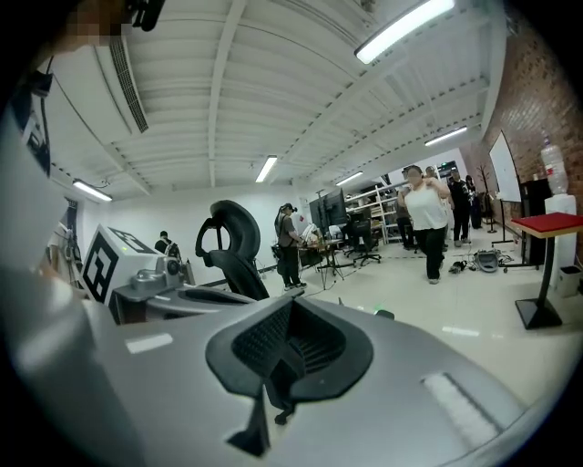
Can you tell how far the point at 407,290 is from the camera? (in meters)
About 1.37 m
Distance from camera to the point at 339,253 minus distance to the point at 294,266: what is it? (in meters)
About 2.13 m
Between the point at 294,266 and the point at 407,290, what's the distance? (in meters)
About 1.69 m
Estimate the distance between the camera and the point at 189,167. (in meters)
About 2.50 m
